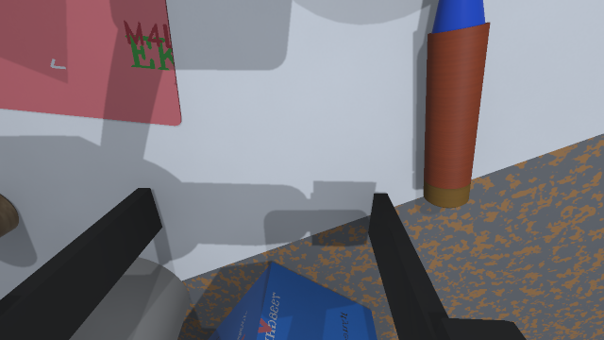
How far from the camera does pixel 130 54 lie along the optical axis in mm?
96

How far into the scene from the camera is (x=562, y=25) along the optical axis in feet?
0.28

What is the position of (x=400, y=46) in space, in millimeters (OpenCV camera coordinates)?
(36, -44, 91)

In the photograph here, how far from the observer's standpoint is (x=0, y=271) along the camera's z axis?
15.8 cm

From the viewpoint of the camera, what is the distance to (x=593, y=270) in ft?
0.44

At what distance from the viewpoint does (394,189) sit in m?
0.12

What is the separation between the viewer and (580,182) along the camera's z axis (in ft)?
0.36

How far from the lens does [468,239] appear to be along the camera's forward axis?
12.9 cm

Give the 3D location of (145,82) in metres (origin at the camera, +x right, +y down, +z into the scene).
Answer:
(-0.062, -0.035, 0.100)

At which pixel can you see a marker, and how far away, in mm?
(453, 99), 82 mm

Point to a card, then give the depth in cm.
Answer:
(89, 59), 9.7 cm

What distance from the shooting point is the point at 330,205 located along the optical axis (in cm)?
12.3
